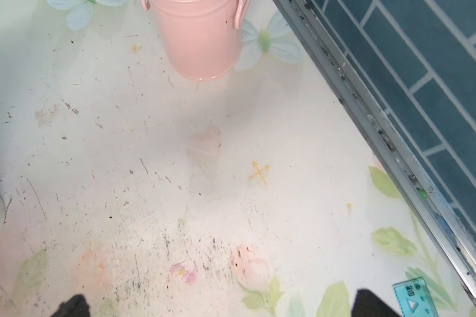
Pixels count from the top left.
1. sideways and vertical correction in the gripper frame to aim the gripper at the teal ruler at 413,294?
18.8 centimeters to the right; 14.1 centimeters down
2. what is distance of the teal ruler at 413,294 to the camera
25.5 centimeters
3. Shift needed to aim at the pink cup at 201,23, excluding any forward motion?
1.4 centimeters to the left; 7.6 centimeters up
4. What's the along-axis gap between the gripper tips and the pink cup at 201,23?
20.1 centimeters
